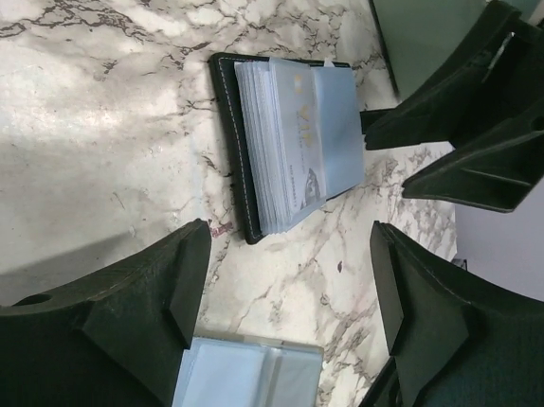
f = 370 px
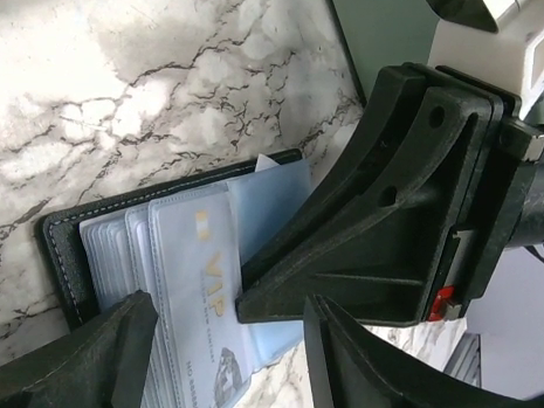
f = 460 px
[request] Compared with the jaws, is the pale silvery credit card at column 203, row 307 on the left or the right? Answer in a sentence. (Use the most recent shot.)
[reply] Measured against the claw, the pale silvery credit card at column 203, row 307 lies left.
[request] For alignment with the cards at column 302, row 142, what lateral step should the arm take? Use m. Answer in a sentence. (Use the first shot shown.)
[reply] Measured left/right from the fingertips, the cards at column 302, row 142 sit 0.004 meters to the right.
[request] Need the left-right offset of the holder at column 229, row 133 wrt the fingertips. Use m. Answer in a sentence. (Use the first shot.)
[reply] I need to move sideways to line up with the holder at column 229, row 133, and the move is 0.034 meters to the left.
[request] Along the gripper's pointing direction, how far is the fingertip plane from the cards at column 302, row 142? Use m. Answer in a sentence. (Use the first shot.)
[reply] Depth-wise, along the approach, the cards at column 302, row 142 lie in front of the fingers by 0.085 meters.
